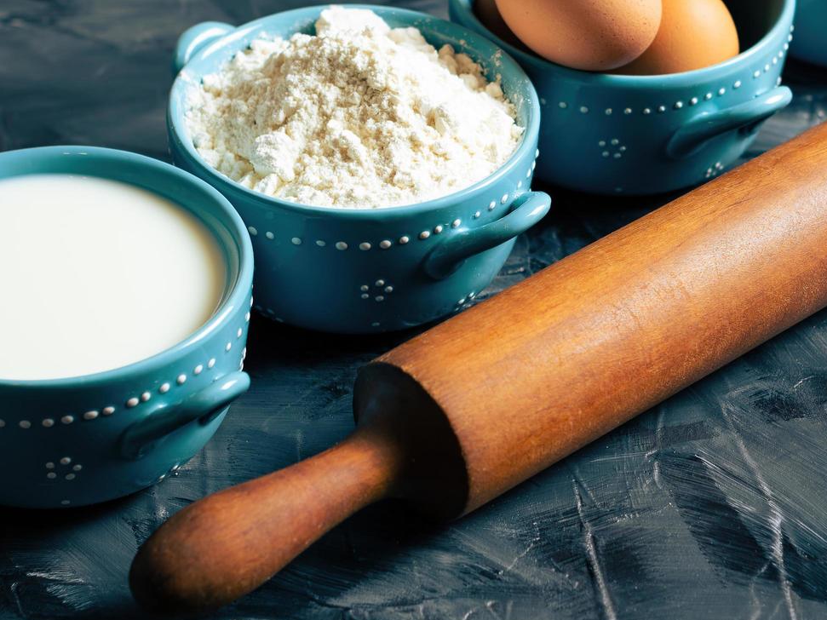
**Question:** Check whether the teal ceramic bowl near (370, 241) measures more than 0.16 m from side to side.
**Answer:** No

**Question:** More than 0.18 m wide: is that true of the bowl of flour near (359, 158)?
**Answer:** No

